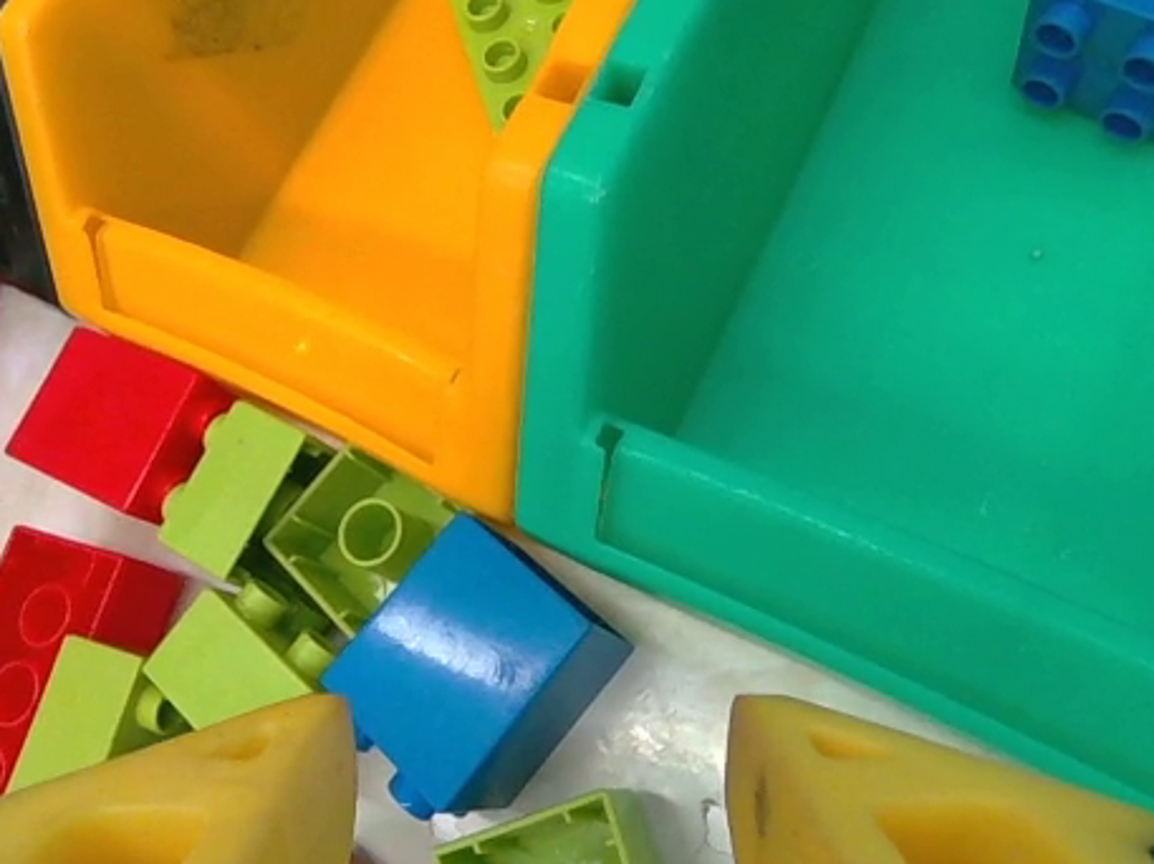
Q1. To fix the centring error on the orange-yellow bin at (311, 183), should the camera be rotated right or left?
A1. Left.

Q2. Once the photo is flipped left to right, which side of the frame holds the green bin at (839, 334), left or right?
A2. Left.

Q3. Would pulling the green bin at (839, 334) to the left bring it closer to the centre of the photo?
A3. Yes.

